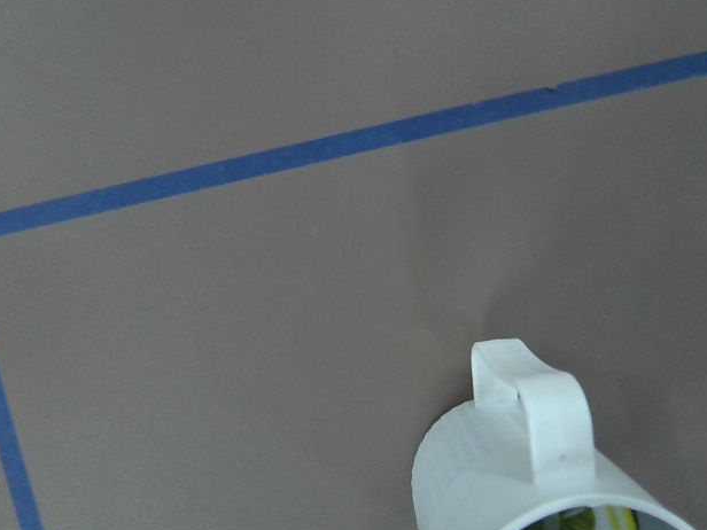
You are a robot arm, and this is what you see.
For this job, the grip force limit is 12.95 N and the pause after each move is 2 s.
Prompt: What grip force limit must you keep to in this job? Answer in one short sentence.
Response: The grip force limit is 12.95 N.

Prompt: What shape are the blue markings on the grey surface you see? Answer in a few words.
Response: Long, straight, narrow strips

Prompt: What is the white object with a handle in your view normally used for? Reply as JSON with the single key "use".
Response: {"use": "holding drinks"}

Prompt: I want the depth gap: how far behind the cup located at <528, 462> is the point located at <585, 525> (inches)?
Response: 1.2in farther.

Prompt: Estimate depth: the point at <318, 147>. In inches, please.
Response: About 9.0in.

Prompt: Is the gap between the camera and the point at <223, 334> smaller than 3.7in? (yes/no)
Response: No.

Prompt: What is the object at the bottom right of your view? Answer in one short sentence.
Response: It is a white cup with a handle.

